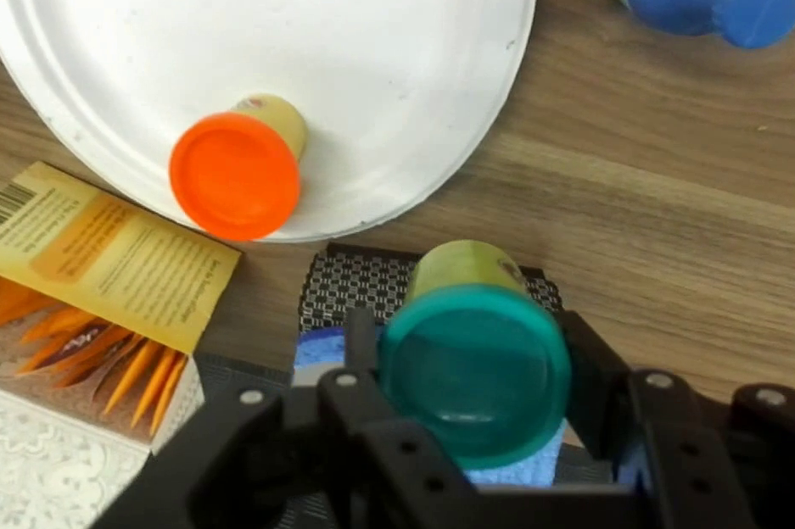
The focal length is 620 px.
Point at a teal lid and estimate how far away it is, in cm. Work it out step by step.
Position in the image: (473, 358)
Edges: (408, 303), (554, 433)
Span in the image = √((554 − 408)² + (433 − 303)²) = 195 px
Physical span ≈ 4.9 cm
Depth = focal length × physical span / span in the image = 620 × 4.9 / 195 = 15.6 cm
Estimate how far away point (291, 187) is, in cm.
23.7
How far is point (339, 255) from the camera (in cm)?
29.6
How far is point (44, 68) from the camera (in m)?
0.26
